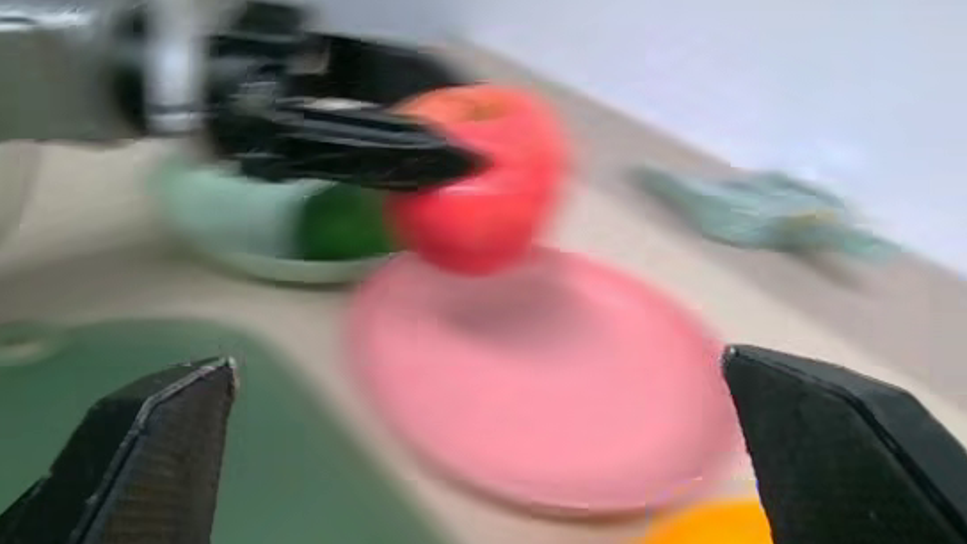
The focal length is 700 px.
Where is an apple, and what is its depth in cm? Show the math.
Location: (479, 223)
Opposite edges: (466, 272), (491, 85)
Apparent span = sqrt((491 - 466)**2 + (272 - 85)**2) = 189 px
True span ~ 7.8 cm
Depth = focal length * true span / apparent span = 700 * 7.8 / 189 = 28.9 cm
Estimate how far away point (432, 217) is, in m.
0.276
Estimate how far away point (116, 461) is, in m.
0.067
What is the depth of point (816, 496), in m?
0.079
